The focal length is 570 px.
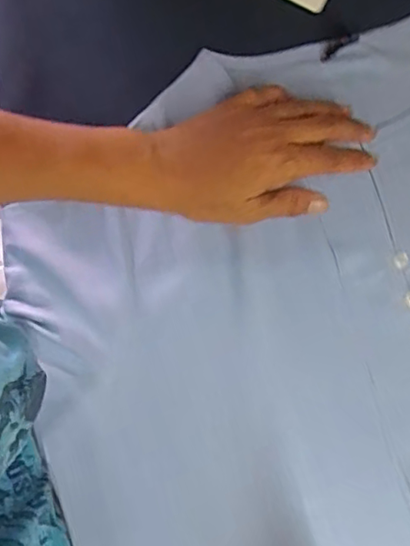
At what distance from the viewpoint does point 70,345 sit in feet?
1.249

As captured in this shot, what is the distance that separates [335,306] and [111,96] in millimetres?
263

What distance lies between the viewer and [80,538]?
36.8cm

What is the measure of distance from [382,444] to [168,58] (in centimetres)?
33.2

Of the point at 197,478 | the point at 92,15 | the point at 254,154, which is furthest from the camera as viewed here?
the point at 92,15

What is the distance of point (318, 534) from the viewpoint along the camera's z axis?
1.209 ft

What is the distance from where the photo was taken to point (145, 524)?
14.74 inches

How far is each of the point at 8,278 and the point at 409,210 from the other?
28.3 centimetres

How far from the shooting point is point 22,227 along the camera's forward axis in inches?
15.74

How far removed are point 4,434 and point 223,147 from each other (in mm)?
203

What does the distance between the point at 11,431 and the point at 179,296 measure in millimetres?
163

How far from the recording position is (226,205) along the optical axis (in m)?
0.350

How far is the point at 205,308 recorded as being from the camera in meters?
0.390

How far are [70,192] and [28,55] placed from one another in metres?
0.179

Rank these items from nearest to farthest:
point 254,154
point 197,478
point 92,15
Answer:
1. point 254,154
2. point 197,478
3. point 92,15

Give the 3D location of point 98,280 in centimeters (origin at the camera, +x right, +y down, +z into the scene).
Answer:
(-7.4, 0.5, 39.2)

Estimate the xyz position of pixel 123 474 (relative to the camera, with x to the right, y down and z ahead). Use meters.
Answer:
(-0.054, 0.132, 0.379)

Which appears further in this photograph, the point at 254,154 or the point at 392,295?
the point at 392,295

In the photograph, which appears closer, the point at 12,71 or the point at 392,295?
the point at 392,295

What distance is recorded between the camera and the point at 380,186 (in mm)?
399

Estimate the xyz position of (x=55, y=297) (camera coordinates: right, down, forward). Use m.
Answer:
(-0.103, 0.017, 0.393)

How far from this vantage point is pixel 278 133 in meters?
0.352

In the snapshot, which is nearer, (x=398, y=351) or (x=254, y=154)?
(x=254, y=154)
